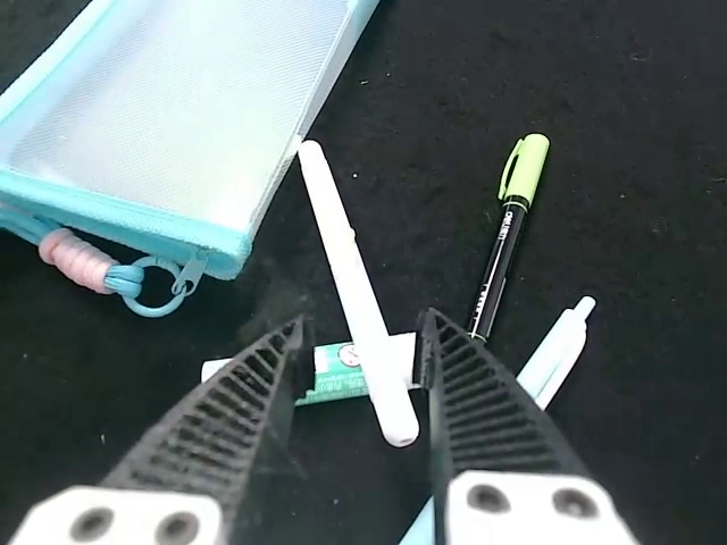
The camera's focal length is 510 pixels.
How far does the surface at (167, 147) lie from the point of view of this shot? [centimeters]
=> 21.8 centimeters.
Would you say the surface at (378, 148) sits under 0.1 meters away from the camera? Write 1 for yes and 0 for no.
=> 0
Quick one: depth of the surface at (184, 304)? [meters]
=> 0.197 meters.
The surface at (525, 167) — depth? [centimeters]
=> 22.4 centimeters.
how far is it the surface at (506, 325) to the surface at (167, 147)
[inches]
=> 6.2 inches.
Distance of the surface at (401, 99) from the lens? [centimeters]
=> 25.2 centimeters.
